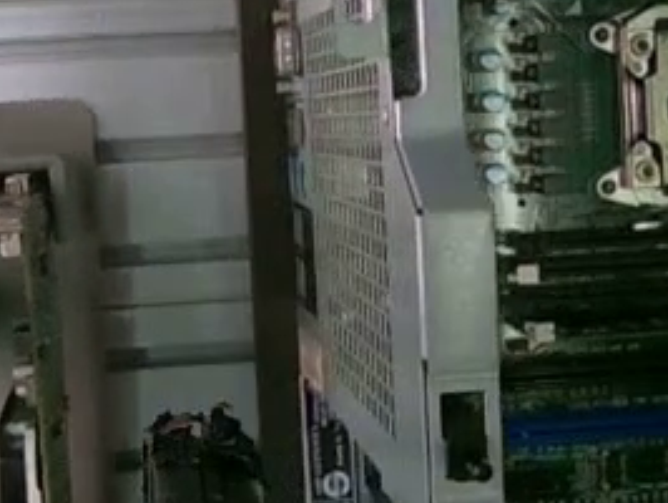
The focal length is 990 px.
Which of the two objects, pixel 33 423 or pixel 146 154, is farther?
pixel 146 154

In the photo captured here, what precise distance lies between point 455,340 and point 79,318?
18.7cm

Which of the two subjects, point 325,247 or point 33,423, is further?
point 325,247

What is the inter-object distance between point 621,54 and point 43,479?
0.253 m

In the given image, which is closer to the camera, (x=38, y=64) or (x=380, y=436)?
(x=380, y=436)

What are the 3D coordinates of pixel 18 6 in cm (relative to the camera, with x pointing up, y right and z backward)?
(9.1, -11.7, -35.2)

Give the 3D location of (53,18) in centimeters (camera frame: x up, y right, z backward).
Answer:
(8.7, -10.4, -35.5)

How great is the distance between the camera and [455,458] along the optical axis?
0.226m

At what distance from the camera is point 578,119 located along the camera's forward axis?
1.252 feet

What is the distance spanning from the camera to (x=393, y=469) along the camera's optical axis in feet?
0.836

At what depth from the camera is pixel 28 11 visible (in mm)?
353

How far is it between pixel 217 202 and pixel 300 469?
4.08 inches

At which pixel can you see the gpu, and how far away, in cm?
[31,355], 29.3 cm

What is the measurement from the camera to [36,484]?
29.3 centimetres

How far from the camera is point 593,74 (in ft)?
1.250

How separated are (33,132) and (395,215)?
175 mm

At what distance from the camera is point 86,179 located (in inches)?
14.16

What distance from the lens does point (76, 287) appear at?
0.364 meters
